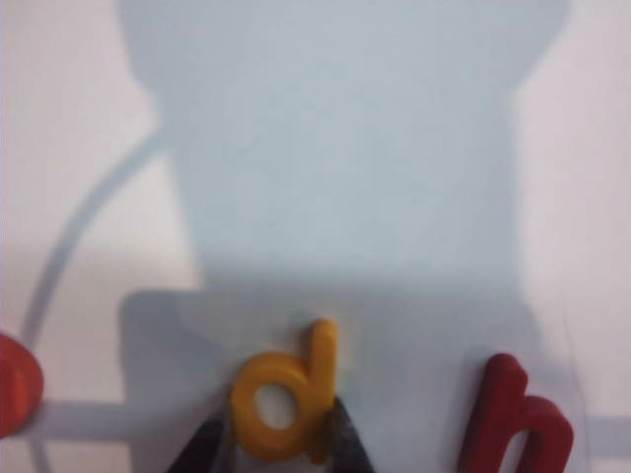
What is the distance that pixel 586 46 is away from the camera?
81mm

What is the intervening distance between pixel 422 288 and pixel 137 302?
0.061m

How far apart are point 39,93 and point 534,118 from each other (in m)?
0.095

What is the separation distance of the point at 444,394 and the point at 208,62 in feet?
0.277

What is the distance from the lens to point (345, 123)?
87mm

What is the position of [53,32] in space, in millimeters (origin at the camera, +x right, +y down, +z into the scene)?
(-49, -38, 86)

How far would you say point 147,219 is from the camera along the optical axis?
0.094m

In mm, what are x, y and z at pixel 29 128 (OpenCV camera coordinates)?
(-56, -21, 90)

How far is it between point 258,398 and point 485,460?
5.1 cm

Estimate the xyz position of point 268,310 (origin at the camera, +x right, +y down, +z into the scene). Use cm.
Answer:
(-1.0, 1.6, 9.7)

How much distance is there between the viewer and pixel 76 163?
9.1cm

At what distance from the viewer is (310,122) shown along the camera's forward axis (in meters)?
0.087

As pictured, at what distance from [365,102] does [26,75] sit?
0.065 meters

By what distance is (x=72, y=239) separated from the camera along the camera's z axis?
95 millimetres

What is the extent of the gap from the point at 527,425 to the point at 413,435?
24 millimetres

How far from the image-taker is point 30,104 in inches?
3.51

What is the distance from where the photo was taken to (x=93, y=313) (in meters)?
0.099

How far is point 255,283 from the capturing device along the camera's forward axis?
0.096 metres
